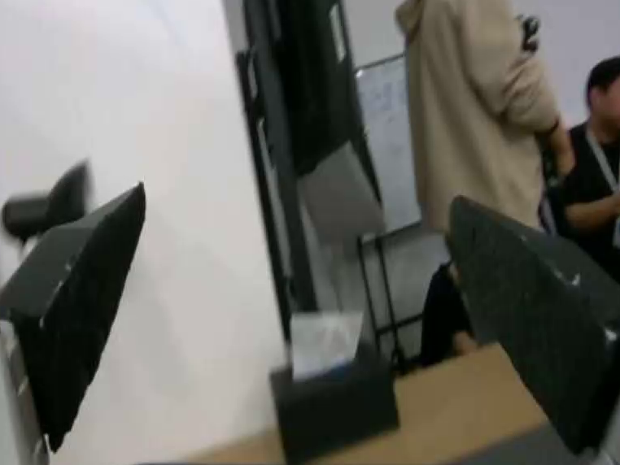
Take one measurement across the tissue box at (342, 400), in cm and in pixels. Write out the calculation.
Physical span ~ 18.9 cm
Endpoints: (278, 420), (392, 385)
Apparent span = sqrt((392 - 278)**2 + (420 - 385)**2) = 119 px
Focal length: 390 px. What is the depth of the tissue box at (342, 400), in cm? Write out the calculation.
Distance = focal length * physical span / apparent span = 390 * 18.9 / 119 = 61.9 cm
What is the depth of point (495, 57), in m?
1.17
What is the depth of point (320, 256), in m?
2.92
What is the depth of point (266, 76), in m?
0.96
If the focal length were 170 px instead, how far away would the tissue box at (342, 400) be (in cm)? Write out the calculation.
Distance = focal length * physical span / apparent span = 170 * 18.9 / 119 = 27.0 cm
